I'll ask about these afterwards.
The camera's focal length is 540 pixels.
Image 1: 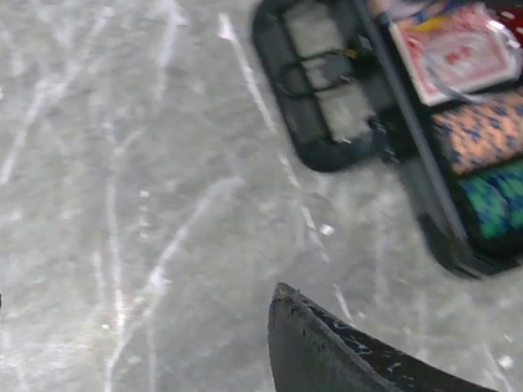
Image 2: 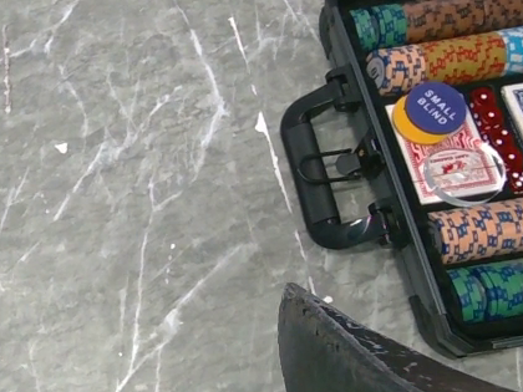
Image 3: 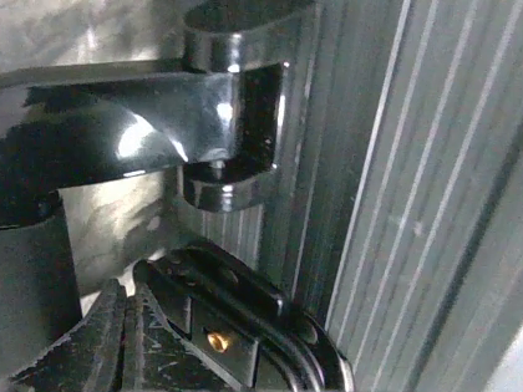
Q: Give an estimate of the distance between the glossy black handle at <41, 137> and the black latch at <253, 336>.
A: 2.6 in.
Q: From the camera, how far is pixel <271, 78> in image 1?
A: 15.3 in.
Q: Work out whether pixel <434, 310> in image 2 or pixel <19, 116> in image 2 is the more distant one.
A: Pixel <19, 116> in image 2.
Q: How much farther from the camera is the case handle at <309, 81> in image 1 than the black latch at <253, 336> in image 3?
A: 10.3 in.
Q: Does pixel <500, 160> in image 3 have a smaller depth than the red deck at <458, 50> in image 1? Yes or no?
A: Yes.
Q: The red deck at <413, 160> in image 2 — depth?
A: 18.0 in.
